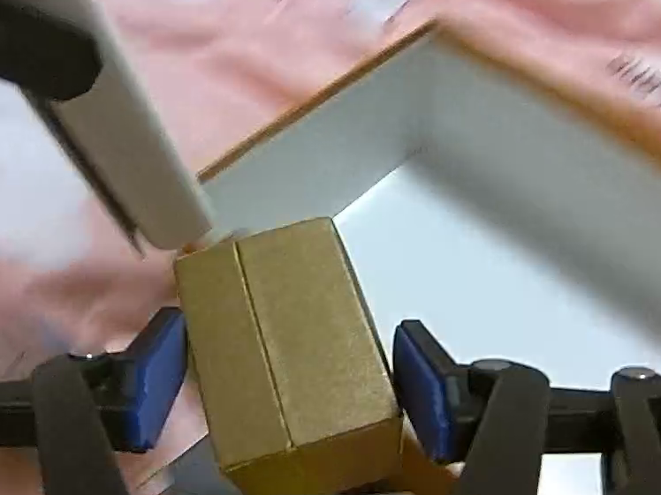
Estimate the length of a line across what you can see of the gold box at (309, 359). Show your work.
Physical size ≈ 3.5 cm
Edges: (200, 388), (378, 342)
Size in the image = √((378 − 200)² + (388 − 342)²) = 184 px
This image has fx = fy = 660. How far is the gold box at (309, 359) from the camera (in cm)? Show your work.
Distance from the camera = focal length × physical size ÷ size in the image = 660 × 3.5 ÷ 184 = 12.6 cm
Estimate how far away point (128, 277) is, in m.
0.34
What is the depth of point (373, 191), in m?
0.43
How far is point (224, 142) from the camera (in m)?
0.39
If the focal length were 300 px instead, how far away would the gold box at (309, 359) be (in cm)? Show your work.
Distance from the camera = focal length × physical size ÷ size in the image = 300 × 3.5 ÷ 184 = 5.7 cm
